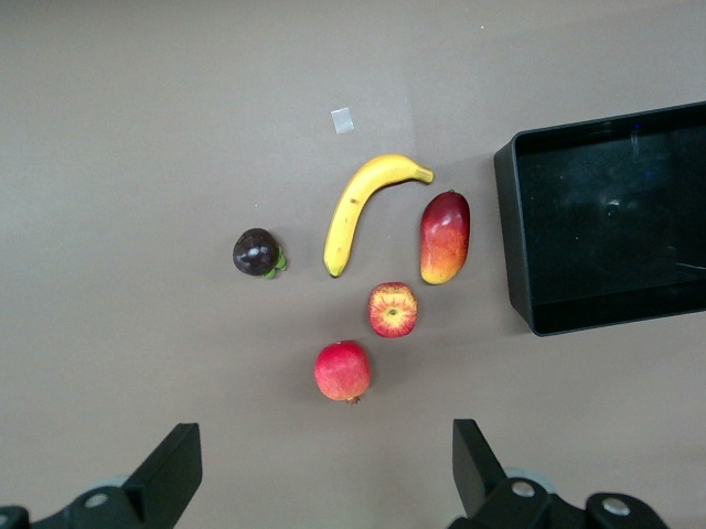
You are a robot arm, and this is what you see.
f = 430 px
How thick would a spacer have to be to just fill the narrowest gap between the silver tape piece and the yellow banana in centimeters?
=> 5.4 centimetres
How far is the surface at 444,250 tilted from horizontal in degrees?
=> 13°
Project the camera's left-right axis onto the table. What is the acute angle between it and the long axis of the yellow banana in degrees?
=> 47°
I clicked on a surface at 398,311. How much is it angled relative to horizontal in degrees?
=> 3°
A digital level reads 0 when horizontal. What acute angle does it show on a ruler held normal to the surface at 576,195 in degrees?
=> 90°
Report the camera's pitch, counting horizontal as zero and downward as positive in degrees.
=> 82°
